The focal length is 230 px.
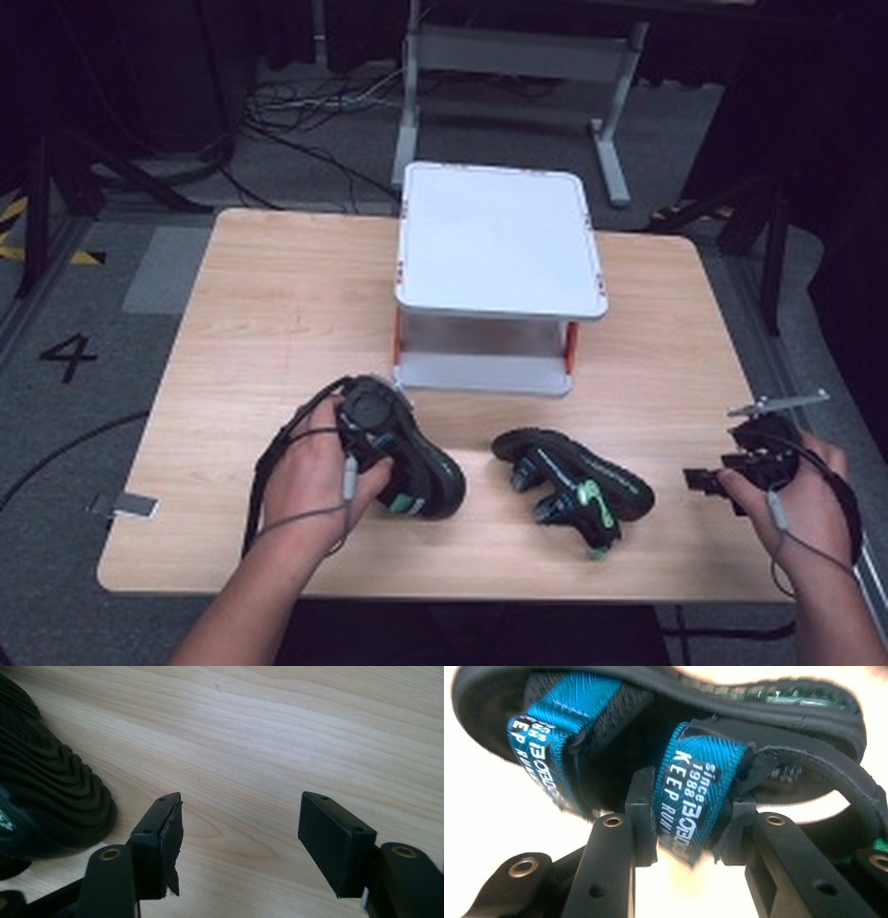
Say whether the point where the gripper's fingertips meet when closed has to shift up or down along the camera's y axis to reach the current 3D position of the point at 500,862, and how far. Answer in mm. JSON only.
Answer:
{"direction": "down", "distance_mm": 54}

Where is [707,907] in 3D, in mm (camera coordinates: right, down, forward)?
(29, 81, 161)

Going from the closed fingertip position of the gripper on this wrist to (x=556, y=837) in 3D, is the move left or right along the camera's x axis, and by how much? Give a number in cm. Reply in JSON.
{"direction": "left", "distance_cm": 8.3}

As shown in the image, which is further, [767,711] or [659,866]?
[659,866]

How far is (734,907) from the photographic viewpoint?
161mm

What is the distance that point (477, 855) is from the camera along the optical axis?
162mm

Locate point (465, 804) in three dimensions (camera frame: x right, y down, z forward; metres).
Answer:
(-0.146, 0.009, 0.163)

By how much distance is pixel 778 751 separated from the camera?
78 millimetres

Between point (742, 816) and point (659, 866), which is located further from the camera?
point (659, 866)

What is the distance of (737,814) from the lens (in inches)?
3.17

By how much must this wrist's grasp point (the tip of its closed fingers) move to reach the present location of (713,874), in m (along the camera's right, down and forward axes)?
(0.029, 0.063, 0.055)

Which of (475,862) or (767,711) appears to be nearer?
(767,711)

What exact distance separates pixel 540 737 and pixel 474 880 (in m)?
0.145

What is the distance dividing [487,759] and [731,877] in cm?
19.7

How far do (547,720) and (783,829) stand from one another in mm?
91

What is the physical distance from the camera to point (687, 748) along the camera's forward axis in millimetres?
78

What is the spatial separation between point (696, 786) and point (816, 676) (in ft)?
0.531

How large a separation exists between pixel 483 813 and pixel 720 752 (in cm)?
17.6

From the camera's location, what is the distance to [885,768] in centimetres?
16.6

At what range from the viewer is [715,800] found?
78 millimetres

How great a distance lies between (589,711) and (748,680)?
0.439ft

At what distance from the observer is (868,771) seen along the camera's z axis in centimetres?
16.6

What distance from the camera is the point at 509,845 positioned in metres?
0.162

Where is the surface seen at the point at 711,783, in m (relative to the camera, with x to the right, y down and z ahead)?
(0.015, -0.003, 0.077)

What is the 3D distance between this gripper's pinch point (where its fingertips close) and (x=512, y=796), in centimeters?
12.9
